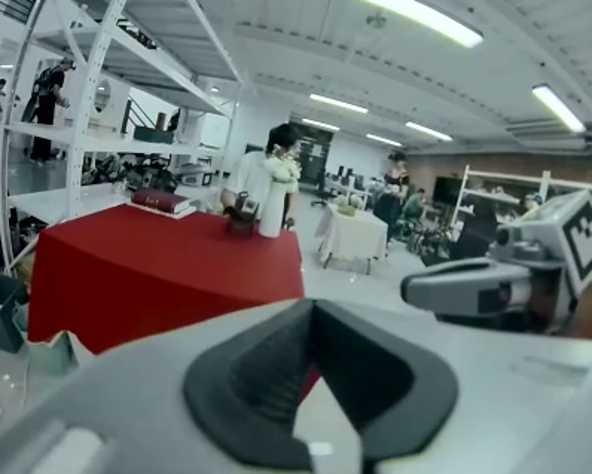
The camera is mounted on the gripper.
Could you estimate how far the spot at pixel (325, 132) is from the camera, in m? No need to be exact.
Looks like 5.06 m.
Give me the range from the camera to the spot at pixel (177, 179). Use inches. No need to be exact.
It's roughly 83 in from the lens.
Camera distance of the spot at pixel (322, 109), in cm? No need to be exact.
About 470 cm.
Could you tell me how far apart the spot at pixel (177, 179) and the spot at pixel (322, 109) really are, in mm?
Around 4013 mm, point to point.
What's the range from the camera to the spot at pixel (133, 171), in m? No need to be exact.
1.44 m or so.
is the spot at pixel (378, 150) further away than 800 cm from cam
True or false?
false
